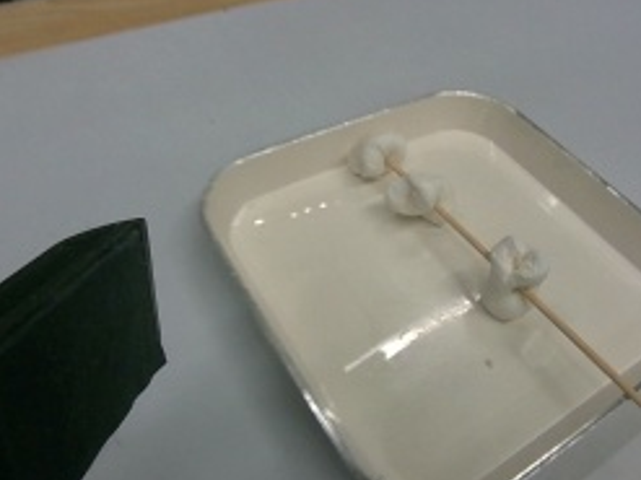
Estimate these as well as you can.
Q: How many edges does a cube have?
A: A cube has twelve edges.
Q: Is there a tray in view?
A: Yes, there is a cream tray in view.
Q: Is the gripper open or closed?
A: Can't tell from this view
Q: Has the spot at pixel (452, 364) got more than 40 cm of space between it and the camera?
A: No.
Q: In three-dimensional space, how far apart are the thin wooden skewer near (582, 348) and the spot at pixel (432, 426) in centimeters? Leave out the unit.
A: 5.8
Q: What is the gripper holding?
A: Nothing that can be seen
